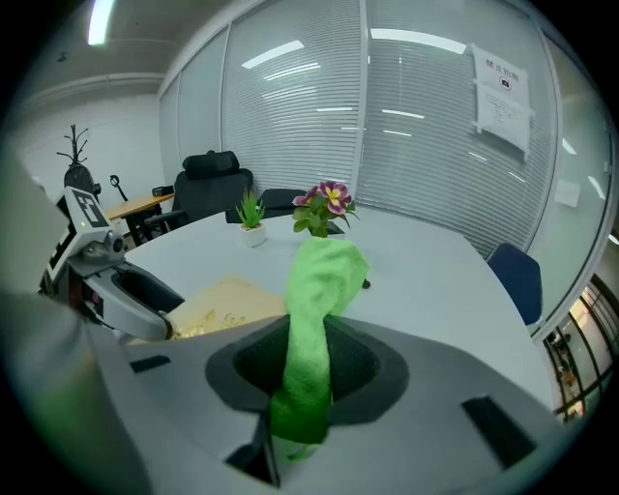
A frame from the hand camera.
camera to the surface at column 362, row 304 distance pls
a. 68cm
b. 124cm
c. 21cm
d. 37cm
c.
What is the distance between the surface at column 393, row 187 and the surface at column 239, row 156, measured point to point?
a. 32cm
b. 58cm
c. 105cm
c.
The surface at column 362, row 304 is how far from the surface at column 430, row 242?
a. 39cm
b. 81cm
a.
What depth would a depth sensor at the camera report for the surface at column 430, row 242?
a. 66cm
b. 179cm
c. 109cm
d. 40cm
d.
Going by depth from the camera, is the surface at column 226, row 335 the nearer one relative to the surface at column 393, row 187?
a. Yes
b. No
a.
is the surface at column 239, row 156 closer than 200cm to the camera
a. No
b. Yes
b.
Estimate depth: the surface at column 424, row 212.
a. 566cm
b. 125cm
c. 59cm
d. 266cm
c.
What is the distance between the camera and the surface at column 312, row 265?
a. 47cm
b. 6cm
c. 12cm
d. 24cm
c.
